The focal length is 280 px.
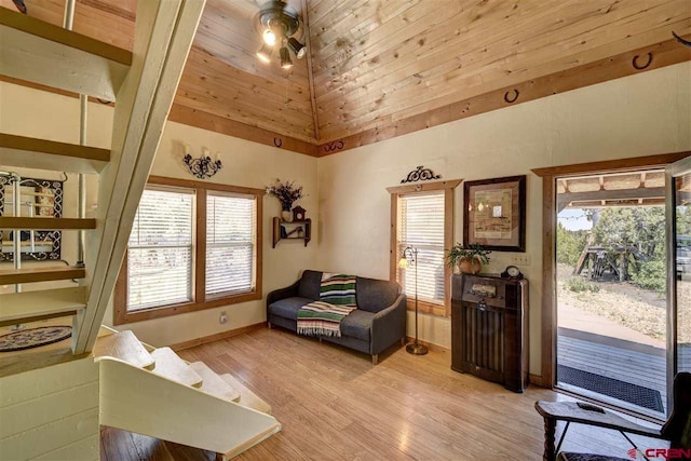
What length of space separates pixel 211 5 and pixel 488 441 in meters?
4.70

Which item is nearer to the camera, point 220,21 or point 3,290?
point 3,290

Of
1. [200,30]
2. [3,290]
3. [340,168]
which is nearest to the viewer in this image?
[3,290]

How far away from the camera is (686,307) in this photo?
83.4 inches

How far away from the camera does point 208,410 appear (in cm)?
186

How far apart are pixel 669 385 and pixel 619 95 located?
246cm

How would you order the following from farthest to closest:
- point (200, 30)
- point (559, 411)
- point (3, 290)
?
point (200, 30) > point (3, 290) > point (559, 411)

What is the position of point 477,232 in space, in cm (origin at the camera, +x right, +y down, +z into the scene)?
(155, 3, 333)

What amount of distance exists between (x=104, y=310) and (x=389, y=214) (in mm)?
3483

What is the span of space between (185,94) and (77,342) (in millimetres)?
3272

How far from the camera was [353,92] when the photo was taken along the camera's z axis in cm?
398

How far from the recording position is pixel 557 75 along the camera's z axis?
282cm

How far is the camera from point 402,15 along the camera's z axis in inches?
115

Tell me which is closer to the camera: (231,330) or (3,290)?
(3,290)

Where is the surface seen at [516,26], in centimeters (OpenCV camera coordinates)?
(160, -191, 265)

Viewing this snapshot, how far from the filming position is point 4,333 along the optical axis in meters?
1.54

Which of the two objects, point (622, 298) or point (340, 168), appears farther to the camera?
point (340, 168)

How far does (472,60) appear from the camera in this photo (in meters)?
3.05

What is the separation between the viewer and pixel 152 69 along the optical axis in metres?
0.65

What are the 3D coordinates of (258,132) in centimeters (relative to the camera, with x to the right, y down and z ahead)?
(-133, -150, 432)

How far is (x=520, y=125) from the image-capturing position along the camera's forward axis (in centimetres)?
305

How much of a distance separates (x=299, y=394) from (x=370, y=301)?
1.63 m

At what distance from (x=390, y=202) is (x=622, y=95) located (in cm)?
256
